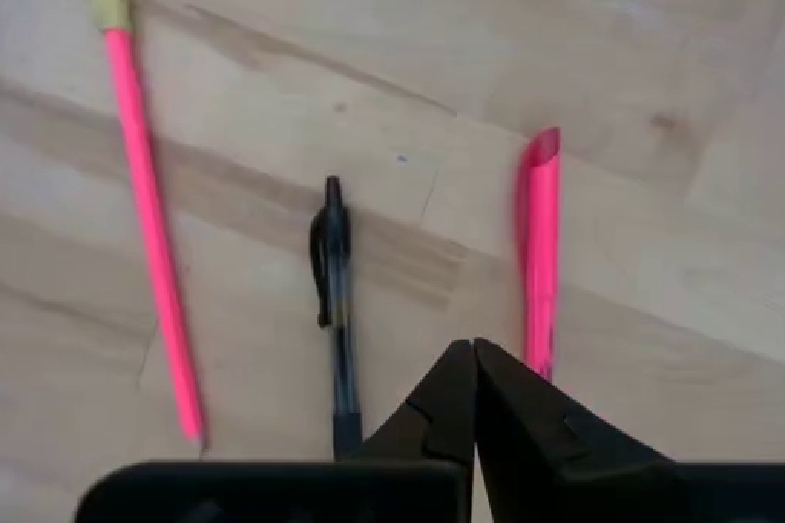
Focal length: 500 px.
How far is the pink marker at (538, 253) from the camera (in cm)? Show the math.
Physical size ≈ 1.4 cm
Endpoints: (518, 253), (557, 253)
Size in pixels = 557 - 518 = 39 px
Depth = focal length · physical size / size in pixels = 500 · 1.4 / 39 = 17.9 cm
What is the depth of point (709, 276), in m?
0.200
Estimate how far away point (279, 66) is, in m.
0.178
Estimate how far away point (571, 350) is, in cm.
19.7
